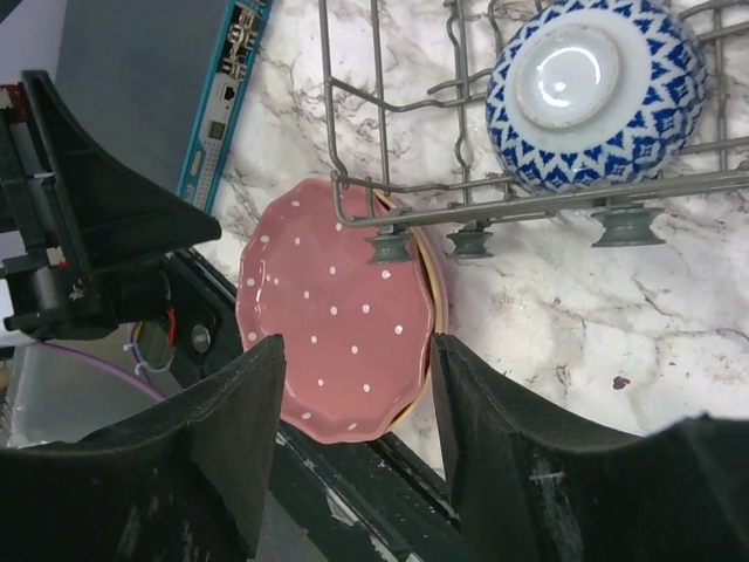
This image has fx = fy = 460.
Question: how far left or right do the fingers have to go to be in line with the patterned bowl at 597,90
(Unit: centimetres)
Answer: right: 11.1 cm

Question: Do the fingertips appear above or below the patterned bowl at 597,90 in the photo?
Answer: below

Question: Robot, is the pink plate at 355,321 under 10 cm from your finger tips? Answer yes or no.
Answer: no

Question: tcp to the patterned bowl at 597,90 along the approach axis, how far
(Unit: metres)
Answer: 0.128 m

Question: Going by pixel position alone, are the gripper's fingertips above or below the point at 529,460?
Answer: above

